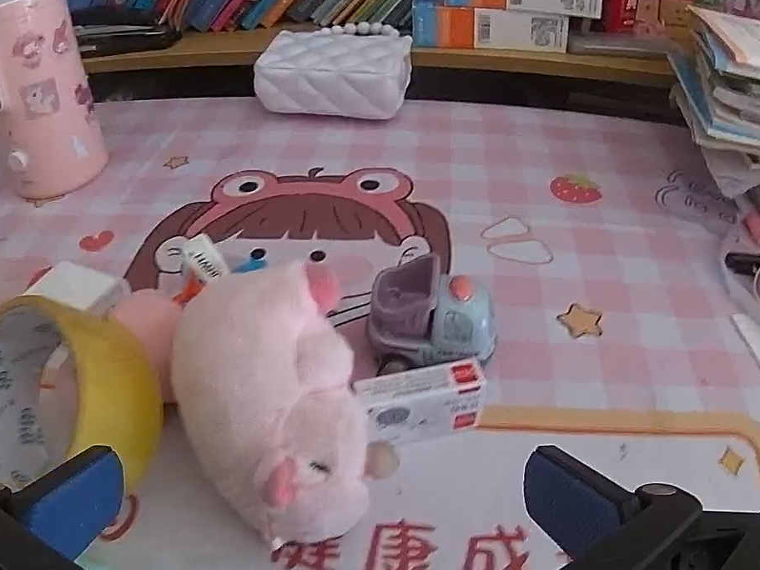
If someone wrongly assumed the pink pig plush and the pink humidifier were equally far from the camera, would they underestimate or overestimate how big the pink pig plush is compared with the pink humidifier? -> overestimate
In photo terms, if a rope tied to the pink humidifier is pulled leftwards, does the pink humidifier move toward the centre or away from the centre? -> away from the centre
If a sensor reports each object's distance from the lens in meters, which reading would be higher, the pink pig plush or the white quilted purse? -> the white quilted purse
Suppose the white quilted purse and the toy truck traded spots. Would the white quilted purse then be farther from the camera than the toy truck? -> no
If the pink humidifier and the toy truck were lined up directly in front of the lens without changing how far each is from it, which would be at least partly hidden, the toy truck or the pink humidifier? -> the pink humidifier
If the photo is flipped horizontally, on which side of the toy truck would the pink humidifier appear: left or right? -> right
